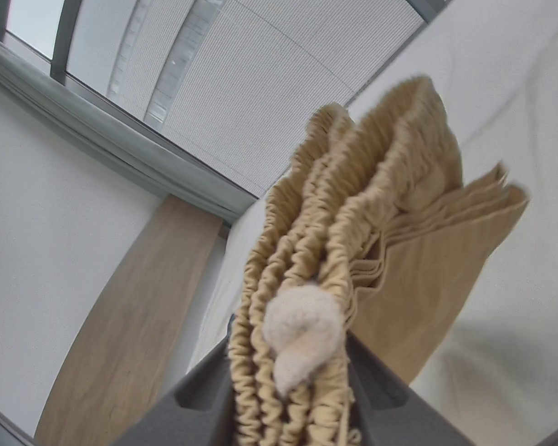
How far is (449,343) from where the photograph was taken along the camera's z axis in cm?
23.2

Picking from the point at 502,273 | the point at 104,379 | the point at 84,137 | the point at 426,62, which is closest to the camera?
the point at 502,273

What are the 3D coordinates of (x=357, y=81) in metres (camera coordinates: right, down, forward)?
(0.359, -0.641, 0.933)

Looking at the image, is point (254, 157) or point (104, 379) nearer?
point (104, 379)

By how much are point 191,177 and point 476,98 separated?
1.312 metres

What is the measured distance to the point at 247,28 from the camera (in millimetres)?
859

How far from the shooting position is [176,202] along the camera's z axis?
140.0cm

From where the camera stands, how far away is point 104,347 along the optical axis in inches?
31.34

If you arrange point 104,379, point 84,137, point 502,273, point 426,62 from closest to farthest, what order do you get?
point 502,273
point 426,62
point 104,379
point 84,137

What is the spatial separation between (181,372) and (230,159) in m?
1.108

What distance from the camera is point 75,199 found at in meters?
1.071

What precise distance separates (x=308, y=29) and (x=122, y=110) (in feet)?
3.792

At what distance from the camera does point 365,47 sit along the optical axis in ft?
2.736

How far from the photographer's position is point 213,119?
1179mm

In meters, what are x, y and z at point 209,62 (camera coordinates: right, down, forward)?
(-0.350, -0.777, 0.981)

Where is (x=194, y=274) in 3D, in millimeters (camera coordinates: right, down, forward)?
(-443, 273, 1210)

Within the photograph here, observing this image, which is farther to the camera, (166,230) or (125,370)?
(166,230)

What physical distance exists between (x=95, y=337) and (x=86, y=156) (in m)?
1.092

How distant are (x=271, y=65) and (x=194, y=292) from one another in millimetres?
1160

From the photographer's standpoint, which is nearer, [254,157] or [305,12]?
[305,12]

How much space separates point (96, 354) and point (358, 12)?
70.80 inches

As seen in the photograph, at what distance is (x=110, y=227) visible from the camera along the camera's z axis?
3.694ft

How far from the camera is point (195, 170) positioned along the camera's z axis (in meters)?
1.300
